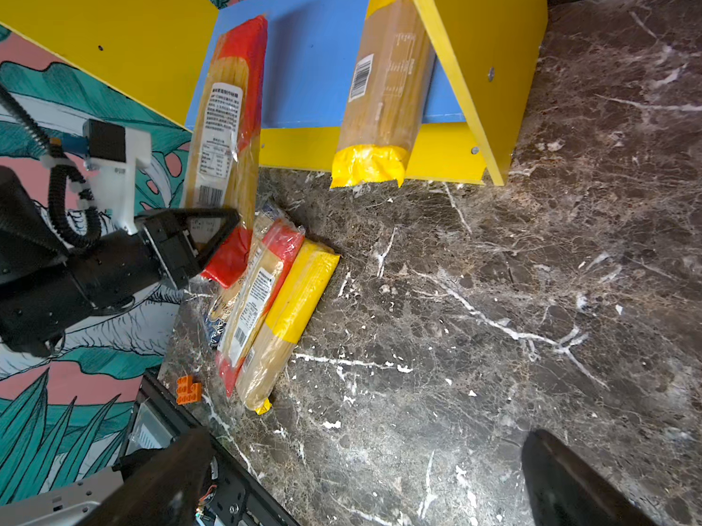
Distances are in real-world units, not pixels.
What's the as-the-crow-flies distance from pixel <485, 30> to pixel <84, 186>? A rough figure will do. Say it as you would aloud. thirty-five centimetres
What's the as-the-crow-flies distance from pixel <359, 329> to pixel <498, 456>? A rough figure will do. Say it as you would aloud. twenty-two centimetres
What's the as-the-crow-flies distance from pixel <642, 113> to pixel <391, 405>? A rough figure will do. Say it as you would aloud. forty-one centimetres
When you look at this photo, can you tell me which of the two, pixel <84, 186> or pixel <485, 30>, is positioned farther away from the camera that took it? pixel <84, 186>
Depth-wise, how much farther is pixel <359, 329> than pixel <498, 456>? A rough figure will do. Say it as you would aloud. thirteen centimetres
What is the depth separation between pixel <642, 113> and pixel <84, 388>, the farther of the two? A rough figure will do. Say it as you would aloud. thirty-six centimetres
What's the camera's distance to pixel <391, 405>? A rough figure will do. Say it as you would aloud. forty centimetres
